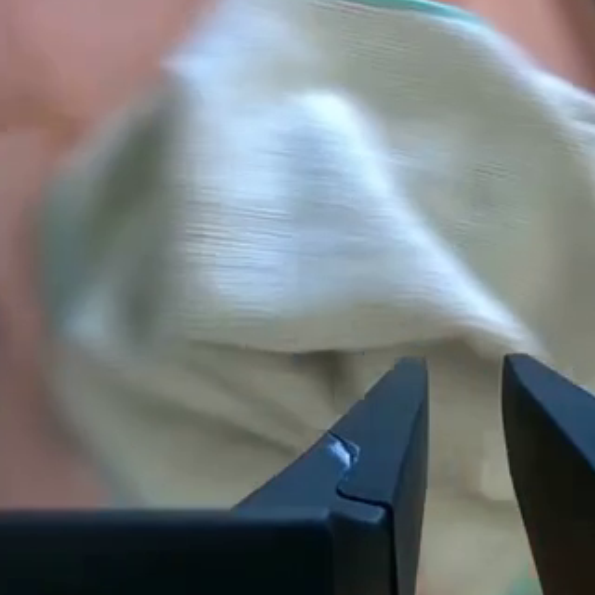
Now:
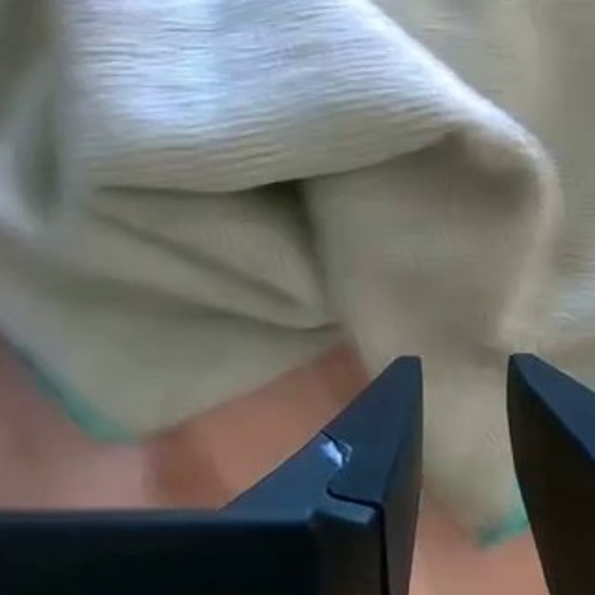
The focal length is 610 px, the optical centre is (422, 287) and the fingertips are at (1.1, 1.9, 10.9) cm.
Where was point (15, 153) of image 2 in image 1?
[114, 294]
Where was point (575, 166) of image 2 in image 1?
[562, 347]
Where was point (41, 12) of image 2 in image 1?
[151, 189]
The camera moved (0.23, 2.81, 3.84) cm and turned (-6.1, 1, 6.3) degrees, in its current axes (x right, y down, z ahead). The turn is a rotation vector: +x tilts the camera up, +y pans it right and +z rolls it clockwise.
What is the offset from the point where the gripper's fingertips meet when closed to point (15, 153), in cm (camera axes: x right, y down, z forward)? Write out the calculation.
Match in image 1: (114, 294)
Lens distortion: small
Corrected for the turn = (114, 294) rotated by (6.1, -1, -6.3) degrees = (99, 264)
Disparity in y = 264 - 153 = 111 px
Pixels from centre = 264 - 287 = -23 px
Depth = (focal length · move down - pixels from centre · move ahead) / disparity = (610 · 2.81 - (-23) · 3.84) / 111 = (1714.1 - (-88.32)) / 111 = 1802.42 / 111 = 16.2 cm
Right of the camera ≈ -11.0 cm
Down from the camera ≈ -3.6 cm
From the fingertips = (right, down, depth) - fingertips = (-11.0, -3.6, 16.2) - (1.1, 1.9, 10.9) = (-12.1, -5.5, 5.3) cm
Between the fingers? no
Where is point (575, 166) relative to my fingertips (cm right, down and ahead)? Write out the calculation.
Match in image 1: (562, 347)
Lens distortion: small
Corrected for the turn = (562, 347) rotated by (6.1, -1, -6.3) degrees = (553, 267)
Disparity in y = 267 - 166 = 101 px
Pixels from centre = 267 - 287 = -20 px
Depth = (focal length · move down - pixels from centre · move ahead) / disparity = (610 · 2.81 - (-20) · 3.84) / 101 = (1714.1 - (-76.8)) / 101 = 1790.9 / 101 = 17.7 cm
Right of the camera = (x - centre x) · depth / focal length = (575 - 422) · 17.7 / 610 = 4.4 cm
Down from the camera = (y - centre y) · depth / focal length = (166 - 287) · 17.7 / 610 = -3.5 cm
From the fingertips = (right, down, depth) - fingertips = (4.4, -3.5, 17.7) - (1.1, 1.9, 10.9) = (3.3, -5.4, 6.8) cm
Between the fingers? no
